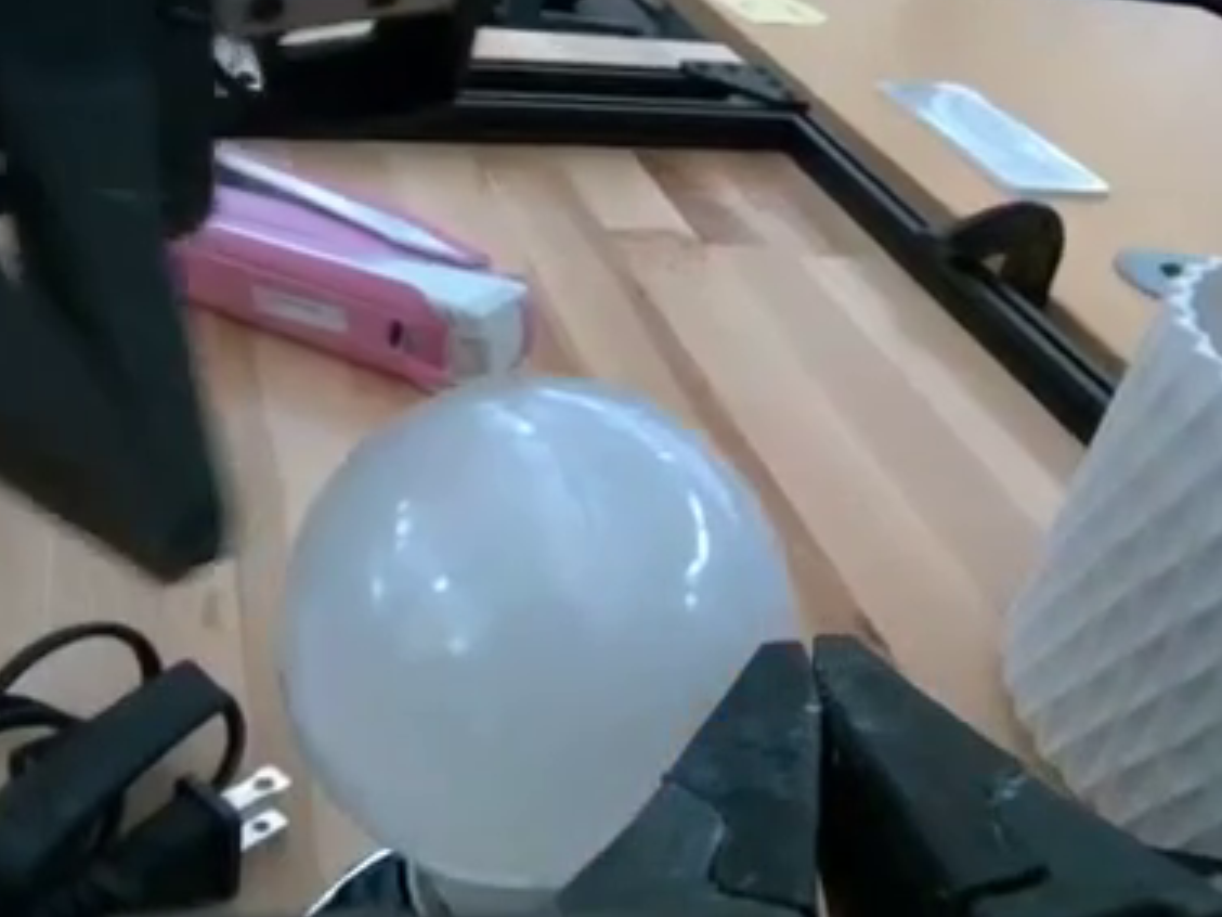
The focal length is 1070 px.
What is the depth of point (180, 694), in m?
0.230
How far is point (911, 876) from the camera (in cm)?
6.8
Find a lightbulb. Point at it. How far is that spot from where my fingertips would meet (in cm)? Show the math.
Where the fingertips would meet: pixel (806, 712), depth ≈ 10.9 cm
Lightbulb: pixel (537, 577), depth ≈ 11.0 cm
Ahead = object depth - fingertip depth = 11.0 - 10.9 = 0.1 cm
Right of the fingertips ≈ -2.8 cm
Down from the fingertips ≈ -1.4 cm
Total distance = √(ahead² + right² + down²) = √(0.1² + (-2.8)² + (-1.4)²) = 3.1 cm
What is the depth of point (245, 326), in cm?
37.7
